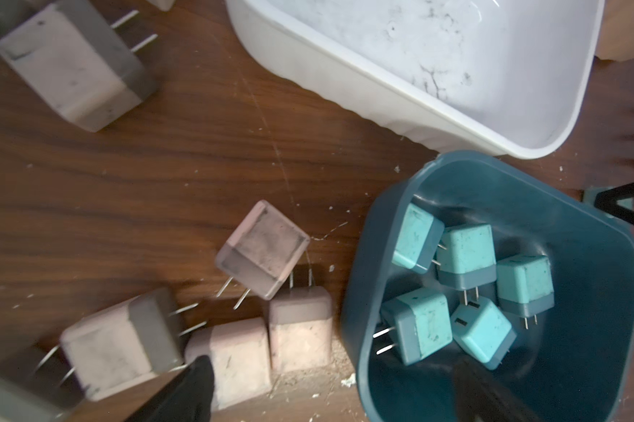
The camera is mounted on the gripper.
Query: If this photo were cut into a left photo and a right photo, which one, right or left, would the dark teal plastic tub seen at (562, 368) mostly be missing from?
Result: left
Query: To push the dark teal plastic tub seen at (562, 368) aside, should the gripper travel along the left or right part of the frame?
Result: right
